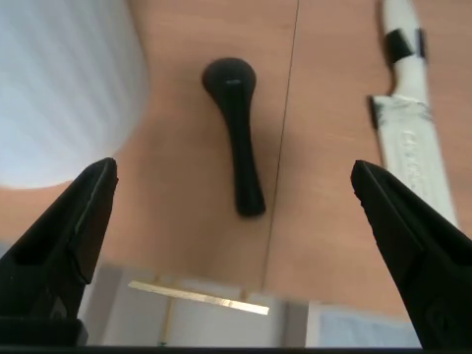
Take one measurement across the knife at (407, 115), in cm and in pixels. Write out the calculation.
Real span ≈ 4.9 cm
Endpoints: (373, 122), (429, 111)
Span in the image = √((429 - 373)² + (122 - 111)²) = 57 px
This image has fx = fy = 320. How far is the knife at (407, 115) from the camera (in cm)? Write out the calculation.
Depth = focal length · real span / span in the image = 320 · 4.9 / 57 = 27.5 cm
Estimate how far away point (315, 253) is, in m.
0.219
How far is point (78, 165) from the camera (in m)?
0.248
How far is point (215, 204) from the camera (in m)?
0.235
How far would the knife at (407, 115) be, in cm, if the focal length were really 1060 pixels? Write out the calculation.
Depth = focal length · real span / span in the image = 1060 · 4.9 / 57 = 91.1 cm
